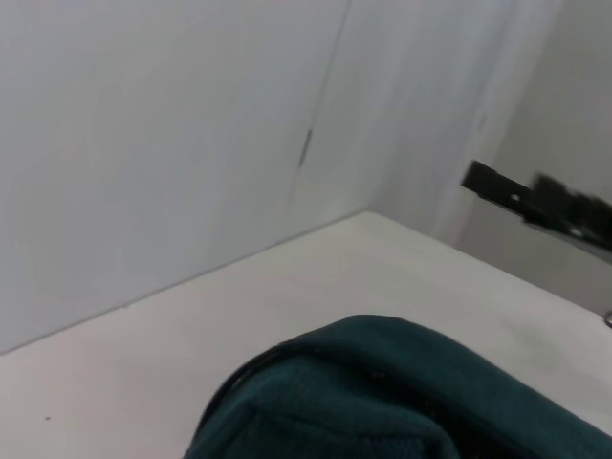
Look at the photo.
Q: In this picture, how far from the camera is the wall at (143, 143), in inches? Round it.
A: 17 inches.
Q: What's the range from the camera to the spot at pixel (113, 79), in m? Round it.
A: 0.37 meters.
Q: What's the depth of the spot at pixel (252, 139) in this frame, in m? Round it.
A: 0.53 meters.
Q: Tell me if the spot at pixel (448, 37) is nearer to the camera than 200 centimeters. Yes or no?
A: Yes.
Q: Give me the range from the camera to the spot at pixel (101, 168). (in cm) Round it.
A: 40 centimeters.
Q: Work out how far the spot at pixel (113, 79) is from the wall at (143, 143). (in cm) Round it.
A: 6 centimeters.
